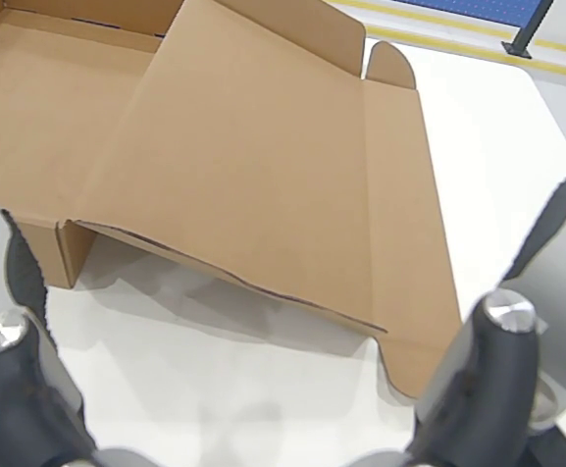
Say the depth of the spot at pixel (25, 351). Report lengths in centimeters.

approx. 7.9 cm

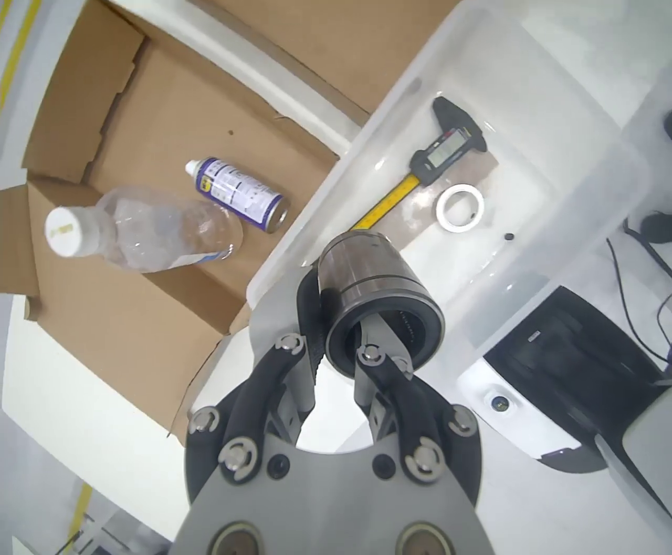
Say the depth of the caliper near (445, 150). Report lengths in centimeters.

approx. 24.7 cm

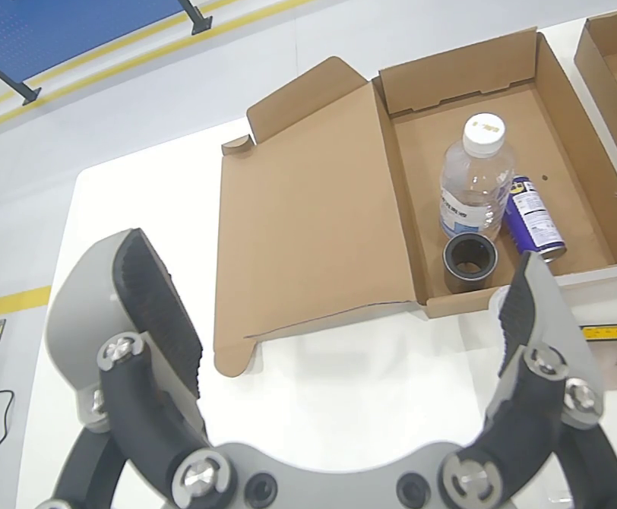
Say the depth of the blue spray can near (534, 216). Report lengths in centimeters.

approx. 35.6 cm

